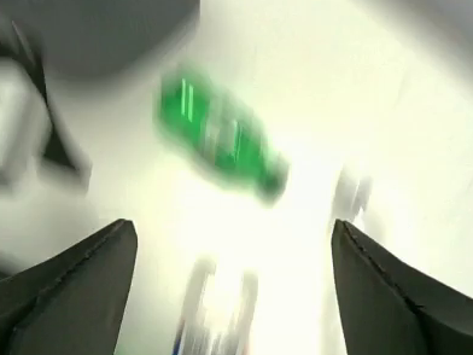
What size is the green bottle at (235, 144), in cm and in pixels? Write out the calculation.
Physical size ≈ 17.5 cm
Opposite edges: (163, 84), (283, 184)
Size in pixels = √((283 - 163)² + (184 - 84)²) = 156 px
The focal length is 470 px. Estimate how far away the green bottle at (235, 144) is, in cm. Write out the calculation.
Depth = focal length · physical size / size in pixels = 470 · 17.5 / 156 = 52.7 cm
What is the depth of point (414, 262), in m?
0.48
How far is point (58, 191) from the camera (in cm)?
50.2
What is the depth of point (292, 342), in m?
0.46
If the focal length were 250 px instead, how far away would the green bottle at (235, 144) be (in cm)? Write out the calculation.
Depth = focal length · physical size / size in pixels = 250 · 17.5 / 156 = 28.0 cm
